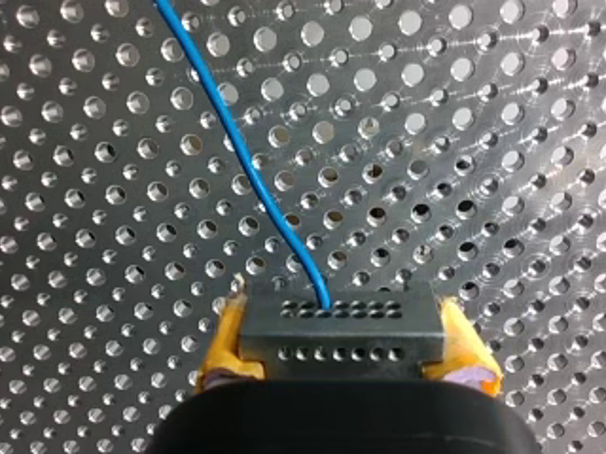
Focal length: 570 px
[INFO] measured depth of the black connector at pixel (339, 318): 5.3 inches.
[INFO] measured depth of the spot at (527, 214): 9.9 inches.
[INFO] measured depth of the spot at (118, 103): 10.2 inches.
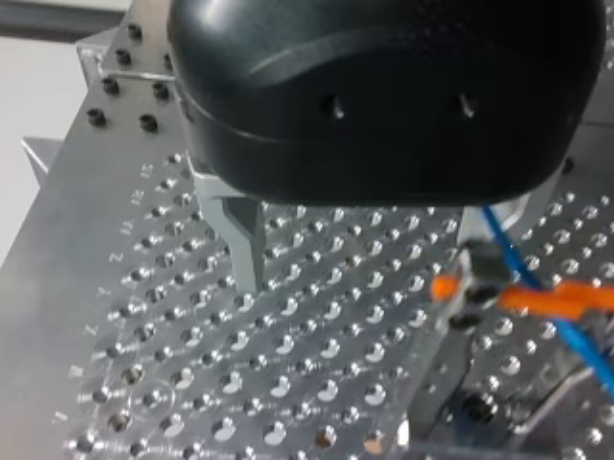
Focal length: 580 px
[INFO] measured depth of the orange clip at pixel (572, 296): 3.1 inches.
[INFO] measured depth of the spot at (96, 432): 8.9 inches.
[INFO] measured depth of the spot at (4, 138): 14.3 inches.
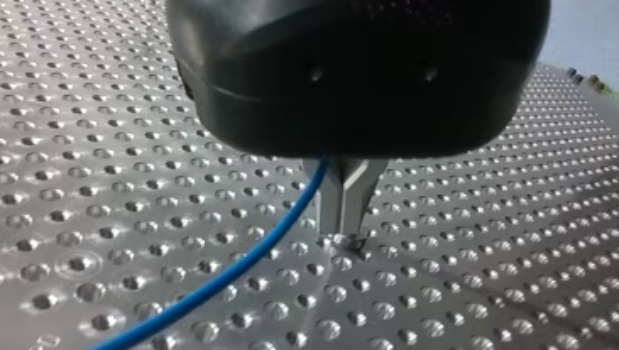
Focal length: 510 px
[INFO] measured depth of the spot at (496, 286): 9.3 inches.
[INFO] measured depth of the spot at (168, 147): 10.3 inches.
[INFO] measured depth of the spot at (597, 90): 26.1 inches.
